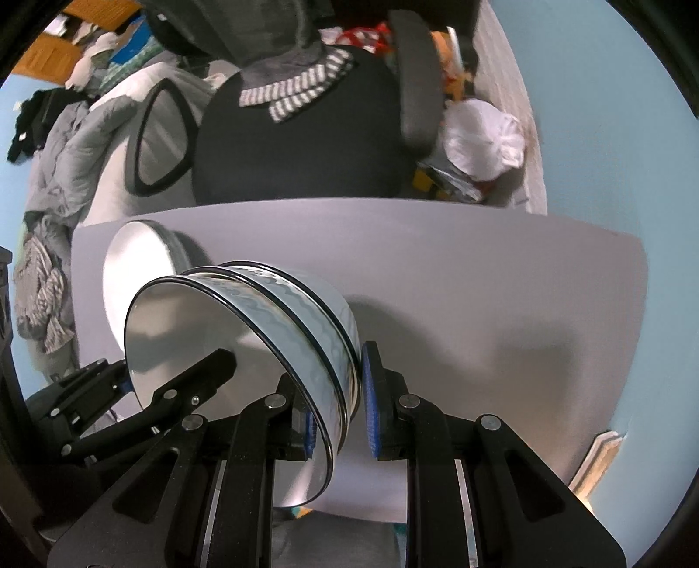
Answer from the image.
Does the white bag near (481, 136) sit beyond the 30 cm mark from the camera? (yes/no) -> Yes
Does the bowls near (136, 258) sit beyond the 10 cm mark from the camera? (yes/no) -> Yes
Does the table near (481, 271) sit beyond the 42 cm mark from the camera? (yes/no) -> No
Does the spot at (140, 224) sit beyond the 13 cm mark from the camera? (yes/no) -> Yes
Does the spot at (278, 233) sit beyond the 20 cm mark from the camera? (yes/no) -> Yes
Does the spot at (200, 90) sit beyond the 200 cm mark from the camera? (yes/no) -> No
